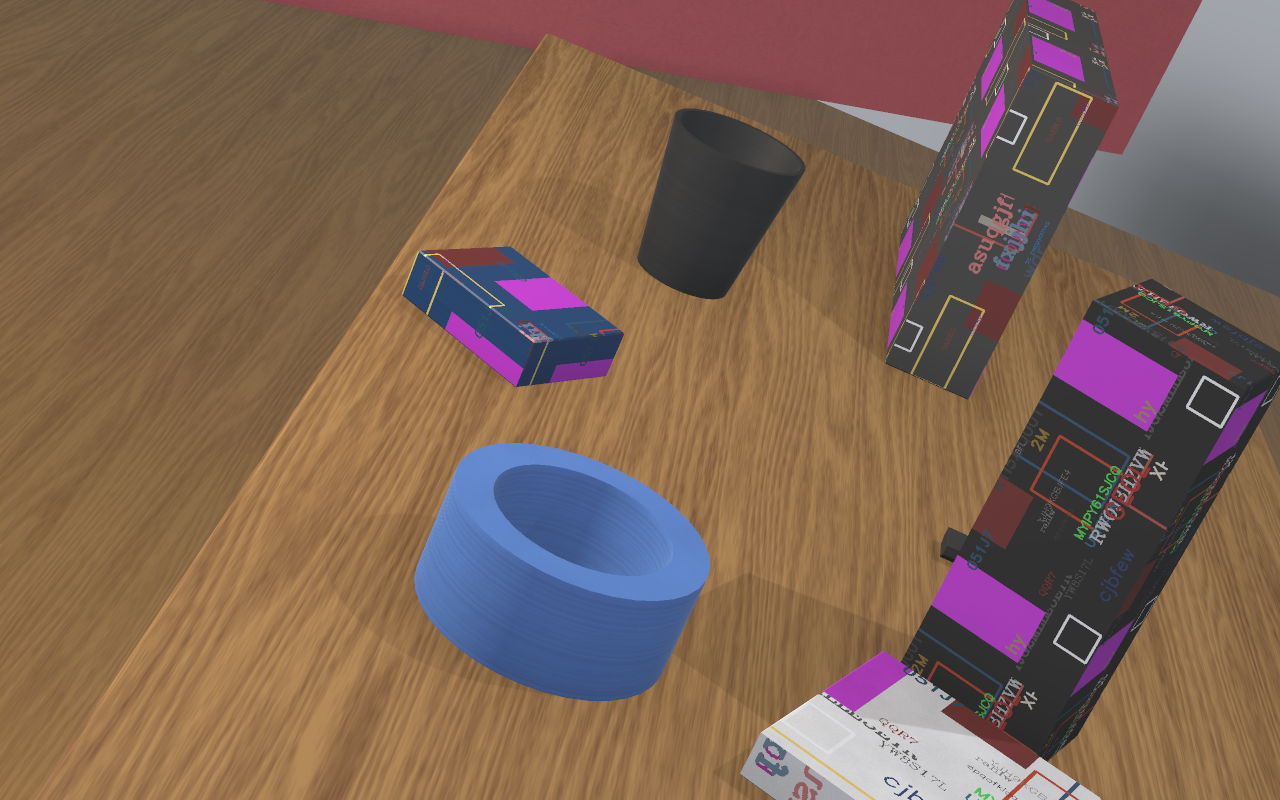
Question: Is it the cup @ column 714, row 201 or the box @ column 1093, row 512 that's closer to the camera?
Answer: the box

Question: Which is further off, point column 1008, row 625 or point column 692, row 495?
Answer: point column 692, row 495

Question: Measure point column 692, row 495 to the box @ column 1093, row 512, straight line.
Answer: 8.8 inches

Question: How big is the depth gap between point column 463, row 90 and point column 786, row 221?
Answer: 119.7 inches

Question: Which of these two is further from the camera: point column 938, row 690, point column 1233, row 297?
Answer: point column 1233, row 297

Question: i need the depth for point column 623, row 619
Answer: 31.3 inches

Question: How much is the distance from point column 1233, row 297 to the cup @ column 714, row 201?
Answer: 175.7 inches

